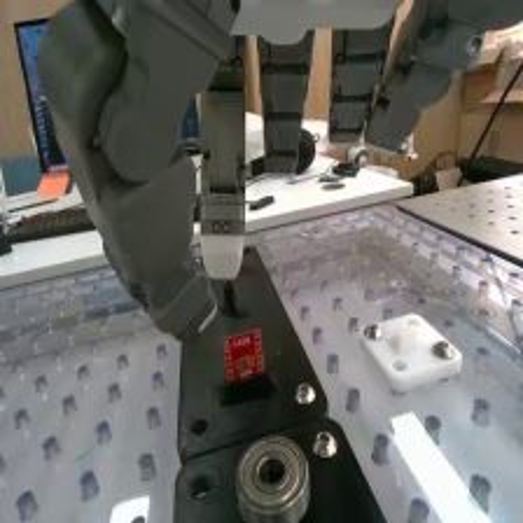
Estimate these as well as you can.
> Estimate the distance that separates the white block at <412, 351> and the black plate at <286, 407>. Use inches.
~2.8 in.
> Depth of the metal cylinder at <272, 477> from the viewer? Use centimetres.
~10.8 cm.
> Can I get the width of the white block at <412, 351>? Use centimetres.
~3.8 cm.
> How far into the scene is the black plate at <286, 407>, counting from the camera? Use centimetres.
~14.6 cm.
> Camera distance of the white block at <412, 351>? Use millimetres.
~167 mm.
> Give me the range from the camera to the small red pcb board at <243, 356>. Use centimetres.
~15.6 cm.
